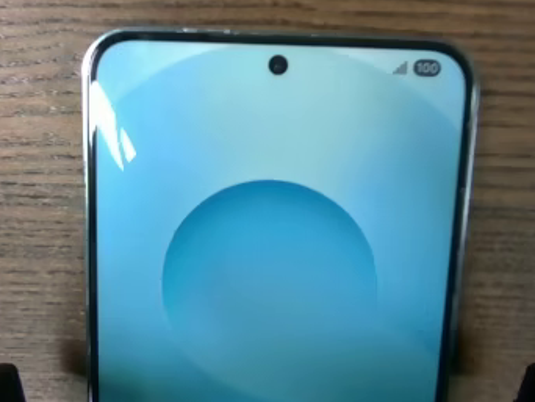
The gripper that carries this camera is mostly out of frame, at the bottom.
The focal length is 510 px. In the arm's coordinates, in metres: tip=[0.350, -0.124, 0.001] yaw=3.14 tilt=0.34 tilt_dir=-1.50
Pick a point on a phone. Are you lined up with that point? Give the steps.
Phone: pixel (279, 146)
Spot straight below the gripper: (270, 378)
Gap right in the picture ≈ 0.002 m
Gap up in the picture ≈ 0.045 m
Picture right, in the arm's axes = (cos(yaw), sin(yaw)) = (cos(3.14), sin(3.14)) = (-1.000, 0.002)
Picture up, in the arm's axes = (-sin(yaw), cos(yaw)) = (-0.002, -1.000)
Move = gap right × picture right + gap up × picture up = 0.002 × (-1.000, 0.002) + 0.045 × (-0.002, -1.000) = (-0.002, -0.045) m
Goal = tip + move = (0.350, -0.124) + (-0.002, -0.045) = (0.348, -0.169) m
Length of the move = √((-0.002)² + (-0.045)²) = 0.045 m
Lined up (within 0.02 m)? 0.045 ≥ 0.02, so no
